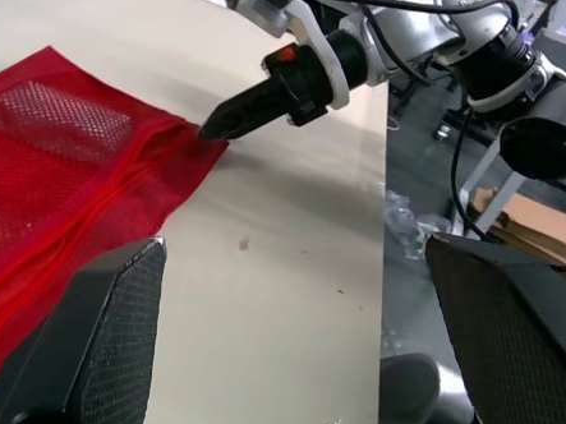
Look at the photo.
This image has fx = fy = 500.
Q: How far away from the viewer does the spot at pixel (x=120, y=323) sit (cm)? Round it.
A: The camera is separated from the spot at pixel (x=120, y=323) by 7 centimeters.
Q: How far away from the viewer does the spot at pixel (x=534, y=270) sit (cm)? Round it.
A: The camera is separated from the spot at pixel (x=534, y=270) by 8 centimeters.
Q: How far away from the viewer does the spot at pixel (x=497, y=271) sit (cm)? Round it.
A: The camera is separated from the spot at pixel (x=497, y=271) by 8 centimeters.
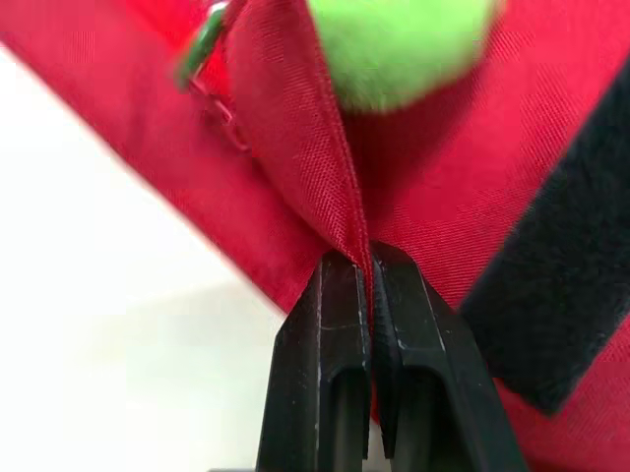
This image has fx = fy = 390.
Q: How far away from the viewer does the spot at pixel (x=380, y=315) sit (cm)? Round it.
A: The camera is separated from the spot at pixel (x=380, y=315) by 7 centimeters.
Q: How far away from the viewer does the spot at pixel (x=336, y=214) sit (cm)? Round it.
A: The camera is separated from the spot at pixel (x=336, y=214) by 8 centimeters.
Q: How far away from the viewer does the spot at pixel (x=221, y=176) sit (cm)? Round it.
A: The camera is separated from the spot at pixel (x=221, y=176) by 11 centimeters.
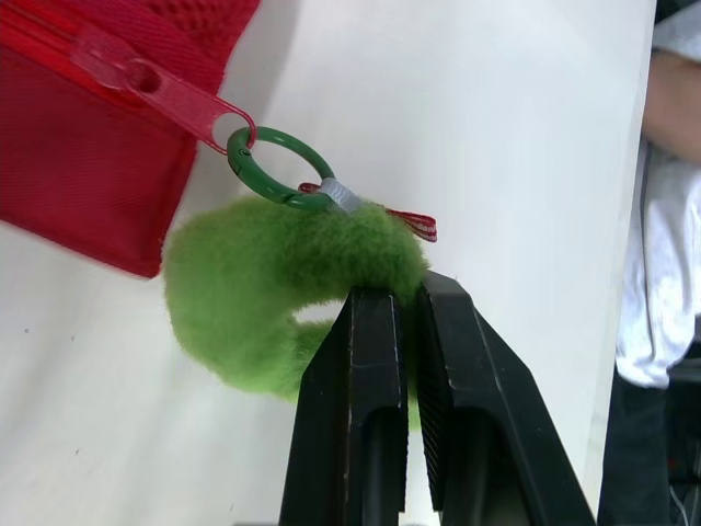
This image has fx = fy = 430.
Q: How far away from the viewer does the green fuzzy ball seen at (x=273, y=296) sit (cm)? Round it.
A: The camera is separated from the green fuzzy ball seen at (x=273, y=296) by 9 centimeters.
Q: How far away from the viewer does the spot at pixel (x=161, y=475) sit (cm)? Round it.
A: The camera is separated from the spot at pixel (x=161, y=475) by 14 centimeters.
Q: How far away from the viewer does the spot at pixel (x=375, y=24) sit (cm)? Round it.
A: The camera is separated from the spot at pixel (x=375, y=24) by 20 centimeters.
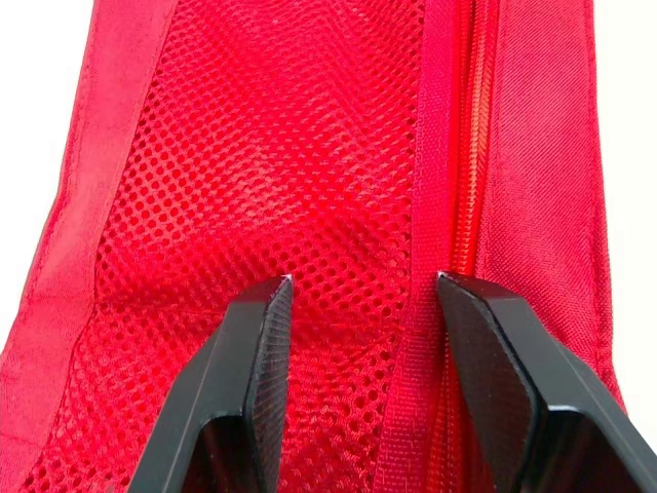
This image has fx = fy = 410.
Q: How far away from the viewer does the zipper seen at (x=466, y=155) sit (cm)? Round it.
A: The camera is separated from the zipper seen at (x=466, y=155) by 10 centimeters.
Q: How far away from the viewer does the spot at pixel (x=27, y=403) sit (cm)? Round it.
A: The camera is separated from the spot at pixel (x=27, y=403) by 11 centimeters.
Q: How far away from the viewer does the spot at pixel (x=377, y=225) sit (cm)? Round it.
A: The camera is separated from the spot at pixel (x=377, y=225) by 10 centimeters.
